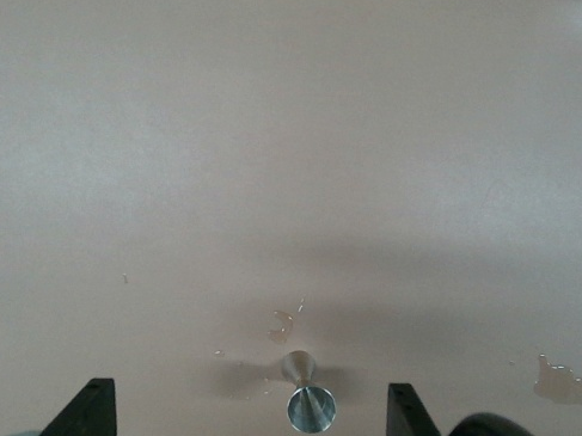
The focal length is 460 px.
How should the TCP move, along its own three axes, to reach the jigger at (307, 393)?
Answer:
3.7 cm right, 12.8 cm down, 29.3 cm forward.
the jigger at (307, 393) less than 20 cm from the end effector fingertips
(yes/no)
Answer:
No.
